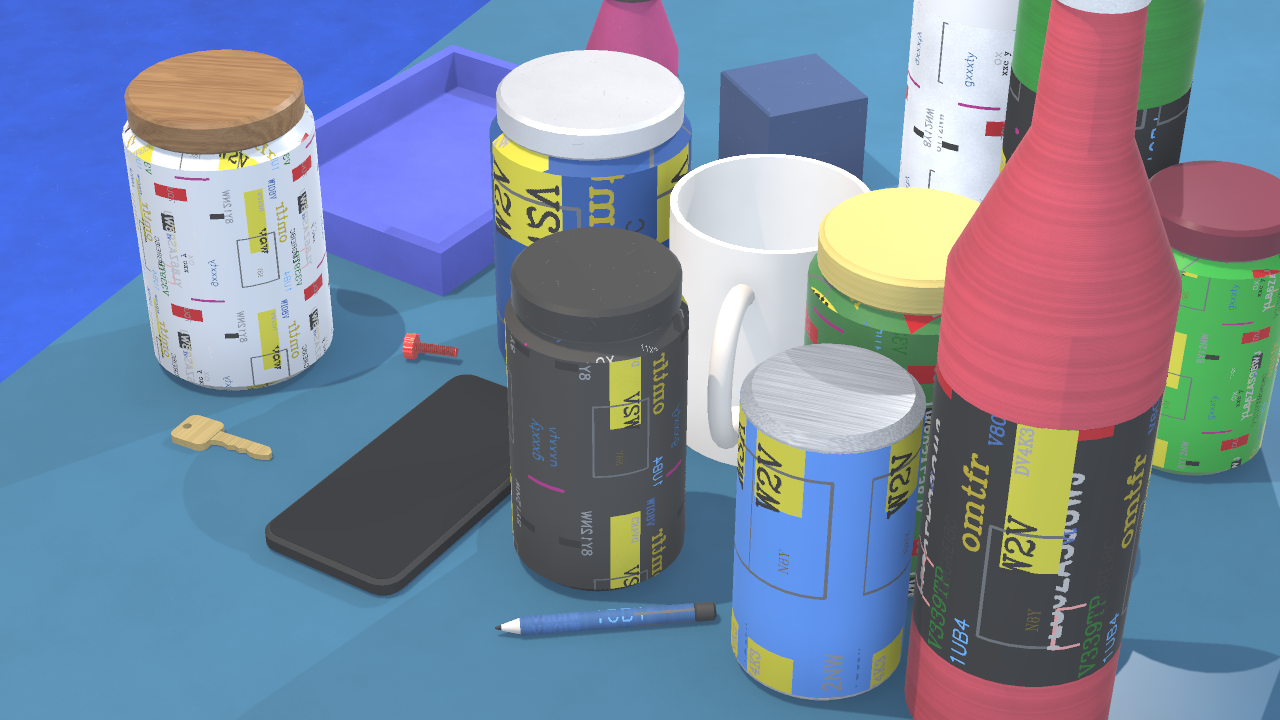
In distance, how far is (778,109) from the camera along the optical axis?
1.06 m

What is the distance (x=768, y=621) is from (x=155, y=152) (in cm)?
33.8

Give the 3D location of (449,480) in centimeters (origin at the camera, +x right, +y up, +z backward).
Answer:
(-8.1, -5.1, -88.0)

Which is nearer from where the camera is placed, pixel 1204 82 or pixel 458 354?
pixel 458 354

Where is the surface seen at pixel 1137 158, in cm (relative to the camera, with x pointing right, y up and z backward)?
(15.5, 6.3, -64.7)

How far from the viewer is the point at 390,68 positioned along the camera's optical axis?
8.965 feet

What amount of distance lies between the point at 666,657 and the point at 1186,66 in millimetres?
326

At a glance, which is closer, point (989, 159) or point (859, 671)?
point (859, 671)

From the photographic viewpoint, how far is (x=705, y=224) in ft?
3.01

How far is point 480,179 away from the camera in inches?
43.81

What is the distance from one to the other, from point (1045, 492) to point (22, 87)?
2.24 metres

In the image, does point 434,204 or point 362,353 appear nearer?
point 362,353

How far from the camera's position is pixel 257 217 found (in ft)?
2.95

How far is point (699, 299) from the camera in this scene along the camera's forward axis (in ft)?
2.85

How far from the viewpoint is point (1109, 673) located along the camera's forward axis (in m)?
0.74

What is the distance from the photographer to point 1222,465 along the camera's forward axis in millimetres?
890

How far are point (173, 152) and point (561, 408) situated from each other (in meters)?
0.23
